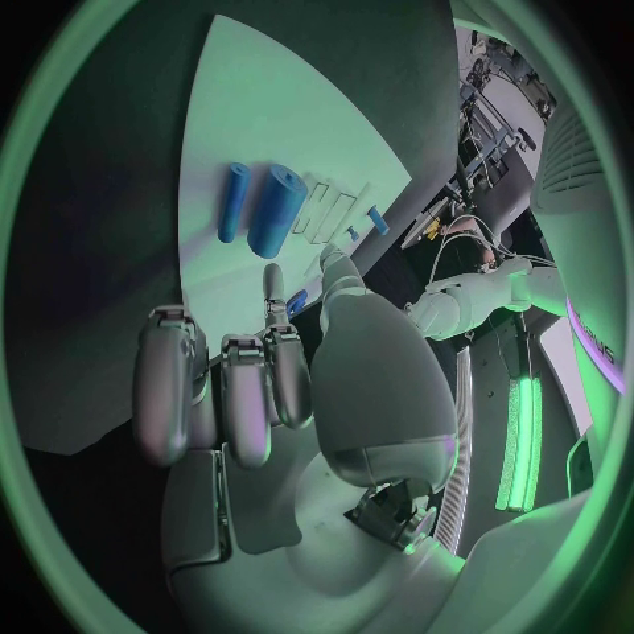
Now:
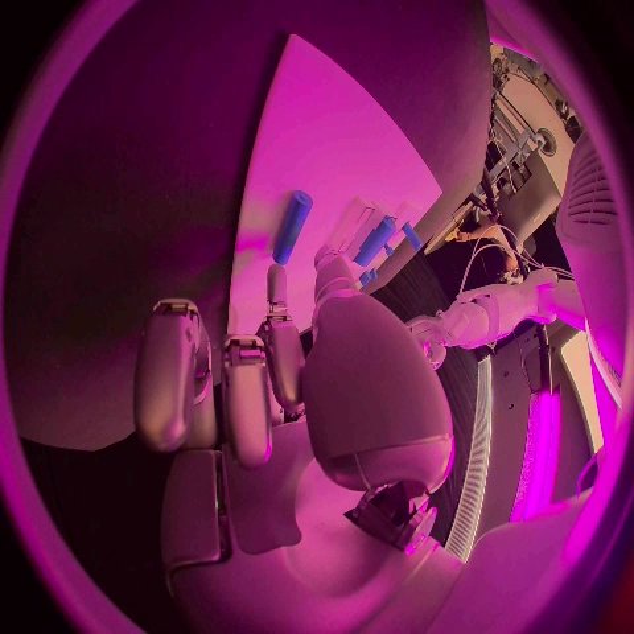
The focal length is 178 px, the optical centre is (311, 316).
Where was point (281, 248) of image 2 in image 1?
[225, 225]
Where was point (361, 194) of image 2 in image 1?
[314, 172]
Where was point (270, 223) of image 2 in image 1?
[212, 201]
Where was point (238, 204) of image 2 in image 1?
[177, 181]
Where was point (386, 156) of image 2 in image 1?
[338, 130]
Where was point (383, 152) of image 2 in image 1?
[334, 126]
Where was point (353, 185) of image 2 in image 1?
[302, 161]
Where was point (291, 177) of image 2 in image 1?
[229, 151]
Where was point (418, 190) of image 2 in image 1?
[382, 173]
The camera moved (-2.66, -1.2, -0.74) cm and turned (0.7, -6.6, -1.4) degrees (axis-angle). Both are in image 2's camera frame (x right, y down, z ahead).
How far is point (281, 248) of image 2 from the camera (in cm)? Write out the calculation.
Match in image 1: (225, 225)
Lens distortion: too large to triangulate
Depth ≈ 12.9 cm
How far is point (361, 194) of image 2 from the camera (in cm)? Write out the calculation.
Match in image 1: (314, 172)
Lens distortion: too large to triangulate
Depth ≈ 15.4 cm
